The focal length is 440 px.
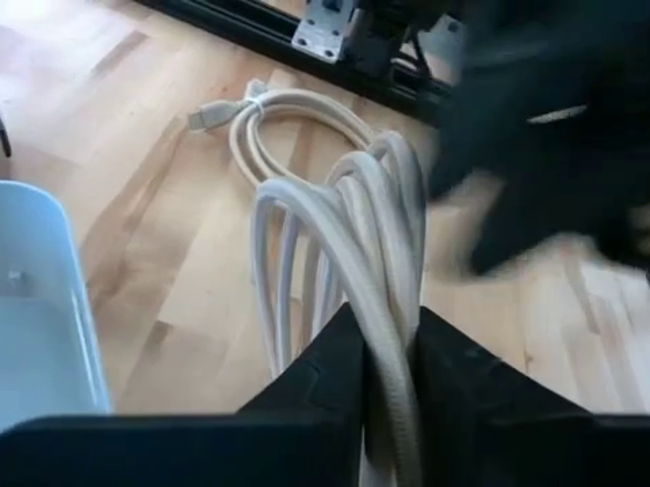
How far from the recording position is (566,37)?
10.3 cm

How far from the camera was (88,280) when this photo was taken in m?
0.265

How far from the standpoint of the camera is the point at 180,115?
377 mm

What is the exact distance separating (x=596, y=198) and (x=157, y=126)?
329 millimetres

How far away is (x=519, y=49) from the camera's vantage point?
0.110 m

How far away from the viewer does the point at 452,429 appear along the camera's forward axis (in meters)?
0.069

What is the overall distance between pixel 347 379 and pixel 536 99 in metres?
0.088

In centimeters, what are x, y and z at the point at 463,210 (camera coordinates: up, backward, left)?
(3.2, -42.1, -13.6)

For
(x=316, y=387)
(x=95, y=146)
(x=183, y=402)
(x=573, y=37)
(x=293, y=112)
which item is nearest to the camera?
(x=316, y=387)

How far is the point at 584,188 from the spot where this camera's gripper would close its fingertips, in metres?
0.071

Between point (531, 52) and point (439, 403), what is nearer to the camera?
point (439, 403)

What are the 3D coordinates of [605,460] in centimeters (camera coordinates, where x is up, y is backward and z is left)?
(-1.8, -3.5, -2.3)

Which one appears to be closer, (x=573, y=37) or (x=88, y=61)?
(x=573, y=37)

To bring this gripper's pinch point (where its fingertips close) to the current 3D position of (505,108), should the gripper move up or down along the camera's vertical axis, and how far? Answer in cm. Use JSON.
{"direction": "up", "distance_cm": 5.4}

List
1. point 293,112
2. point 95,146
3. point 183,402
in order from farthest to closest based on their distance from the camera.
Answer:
point 293,112
point 95,146
point 183,402

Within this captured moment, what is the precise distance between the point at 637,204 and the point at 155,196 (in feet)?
0.944

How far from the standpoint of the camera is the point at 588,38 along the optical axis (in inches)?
4.02

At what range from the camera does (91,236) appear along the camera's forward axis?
0.283 m

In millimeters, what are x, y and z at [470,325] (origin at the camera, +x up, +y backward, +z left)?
(-64, -338, -115)

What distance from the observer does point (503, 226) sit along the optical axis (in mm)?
130

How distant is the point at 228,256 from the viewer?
1.006 feet

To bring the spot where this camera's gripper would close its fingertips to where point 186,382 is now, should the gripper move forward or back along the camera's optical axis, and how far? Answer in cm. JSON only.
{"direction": "forward", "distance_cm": 14.0}

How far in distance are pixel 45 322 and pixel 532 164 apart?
0.250m

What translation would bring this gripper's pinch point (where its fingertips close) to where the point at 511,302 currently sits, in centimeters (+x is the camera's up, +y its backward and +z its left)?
(-3.1, -26.2, -14.6)

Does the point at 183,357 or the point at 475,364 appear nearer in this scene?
the point at 475,364

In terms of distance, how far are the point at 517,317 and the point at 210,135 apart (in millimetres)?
301

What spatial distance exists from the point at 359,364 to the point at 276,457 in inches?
1.58
